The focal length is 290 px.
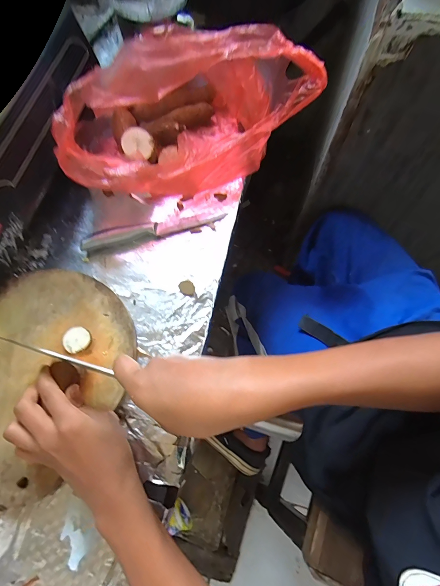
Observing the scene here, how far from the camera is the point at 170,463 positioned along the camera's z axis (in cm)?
32.9

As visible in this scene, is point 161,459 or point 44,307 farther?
point 44,307

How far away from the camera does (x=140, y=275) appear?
41.7 centimetres

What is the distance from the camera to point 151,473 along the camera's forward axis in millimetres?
326

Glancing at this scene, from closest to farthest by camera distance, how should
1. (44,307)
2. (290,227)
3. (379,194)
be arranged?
(44,307)
(379,194)
(290,227)

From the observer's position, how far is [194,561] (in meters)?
0.723

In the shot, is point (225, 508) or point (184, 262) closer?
point (184, 262)

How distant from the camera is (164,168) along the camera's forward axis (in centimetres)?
39.8

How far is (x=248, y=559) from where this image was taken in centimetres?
75.5

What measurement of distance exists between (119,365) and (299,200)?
93.3cm

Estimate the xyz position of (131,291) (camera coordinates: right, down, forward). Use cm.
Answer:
(-12.6, -0.3, 40.8)

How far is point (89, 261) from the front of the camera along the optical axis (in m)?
0.422

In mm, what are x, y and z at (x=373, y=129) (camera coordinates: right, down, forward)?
(270, -287, 503)

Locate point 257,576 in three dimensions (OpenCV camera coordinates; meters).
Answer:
(0.099, 0.742, 0.749)

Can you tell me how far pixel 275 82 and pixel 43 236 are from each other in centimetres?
41.6

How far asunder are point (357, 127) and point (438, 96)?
115mm

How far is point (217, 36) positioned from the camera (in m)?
0.386

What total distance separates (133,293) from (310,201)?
522 mm

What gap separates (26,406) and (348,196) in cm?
69.2

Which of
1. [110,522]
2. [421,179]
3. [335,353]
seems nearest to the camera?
[335,353]

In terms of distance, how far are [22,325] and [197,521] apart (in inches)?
28.72

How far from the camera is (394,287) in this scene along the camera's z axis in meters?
0.477
